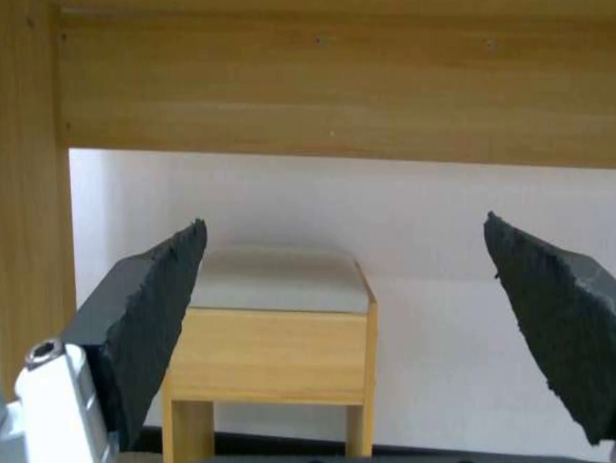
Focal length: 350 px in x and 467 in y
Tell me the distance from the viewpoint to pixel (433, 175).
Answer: 75.8 cm
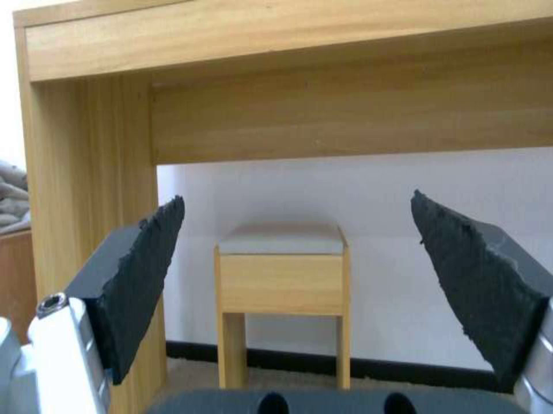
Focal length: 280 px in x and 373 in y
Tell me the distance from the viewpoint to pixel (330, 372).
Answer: 96.7 cm
